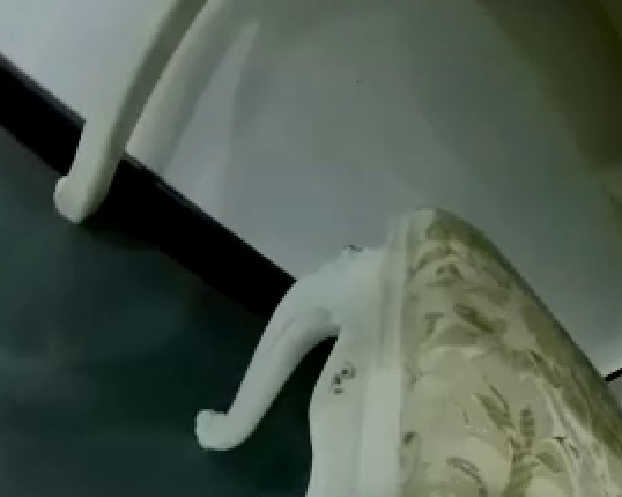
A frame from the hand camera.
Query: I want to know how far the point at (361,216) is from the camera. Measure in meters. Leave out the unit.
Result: 0.525
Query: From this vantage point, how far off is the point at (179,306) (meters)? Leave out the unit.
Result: 0.571
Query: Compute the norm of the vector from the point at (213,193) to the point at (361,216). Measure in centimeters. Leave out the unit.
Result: 21.8
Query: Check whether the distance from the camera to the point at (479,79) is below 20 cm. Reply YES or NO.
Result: NO
